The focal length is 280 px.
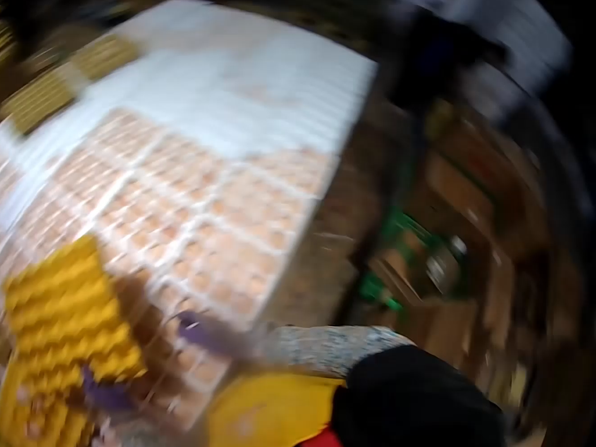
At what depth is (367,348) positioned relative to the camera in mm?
343

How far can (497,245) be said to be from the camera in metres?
1.43

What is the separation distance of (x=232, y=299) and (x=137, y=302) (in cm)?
23.1

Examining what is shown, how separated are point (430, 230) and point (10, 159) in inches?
80.44

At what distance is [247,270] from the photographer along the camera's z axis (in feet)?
2.14

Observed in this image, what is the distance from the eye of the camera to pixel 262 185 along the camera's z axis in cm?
74.8

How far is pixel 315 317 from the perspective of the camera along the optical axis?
4.864ft

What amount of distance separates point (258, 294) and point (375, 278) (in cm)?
94.4

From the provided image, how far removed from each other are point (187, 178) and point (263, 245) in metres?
0.28

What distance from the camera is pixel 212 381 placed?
1.766ft

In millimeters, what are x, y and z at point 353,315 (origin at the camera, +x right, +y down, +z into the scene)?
(325, 506, 1462)

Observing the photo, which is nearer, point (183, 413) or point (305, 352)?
point (305, 352)

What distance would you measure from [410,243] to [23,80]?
7.968 ft

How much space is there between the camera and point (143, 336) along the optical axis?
1.723 ft

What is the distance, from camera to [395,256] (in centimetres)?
143.1

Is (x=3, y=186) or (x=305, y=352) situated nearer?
(x=305, y=352)

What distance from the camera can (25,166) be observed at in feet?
1.82

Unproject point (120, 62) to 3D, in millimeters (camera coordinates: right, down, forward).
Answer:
(-671, -657, 789)

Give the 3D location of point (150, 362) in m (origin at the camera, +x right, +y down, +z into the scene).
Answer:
(-0.325, 0.327, 0.511)

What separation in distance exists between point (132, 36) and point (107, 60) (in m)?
0.21
